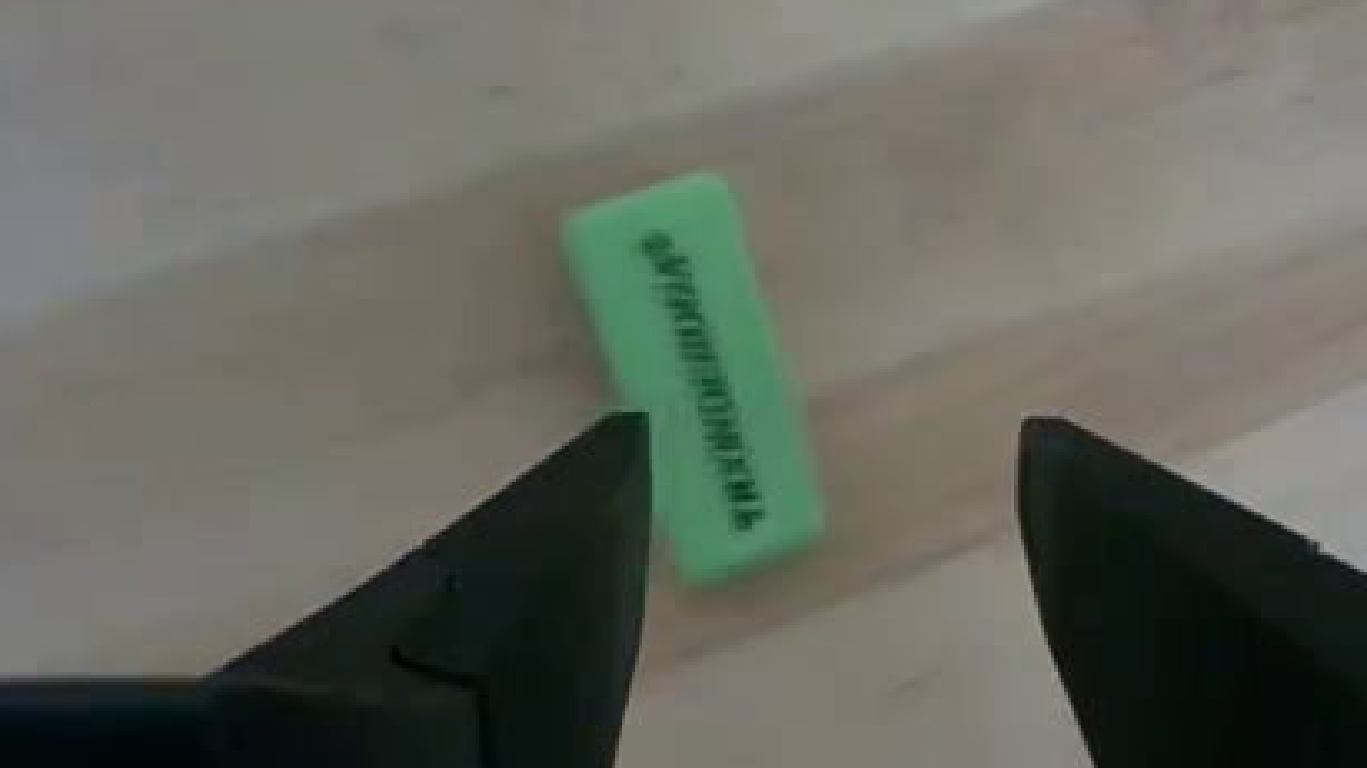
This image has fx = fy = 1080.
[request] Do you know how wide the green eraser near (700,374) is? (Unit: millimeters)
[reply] About 21 mm.
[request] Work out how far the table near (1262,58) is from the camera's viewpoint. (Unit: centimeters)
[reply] I'd say 15.9 cm.
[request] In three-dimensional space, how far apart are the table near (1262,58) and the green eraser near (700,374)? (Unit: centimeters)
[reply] Around 9.6 cm, point to point.
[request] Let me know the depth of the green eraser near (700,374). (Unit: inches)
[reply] It's roughly 5.6 in from the lens.
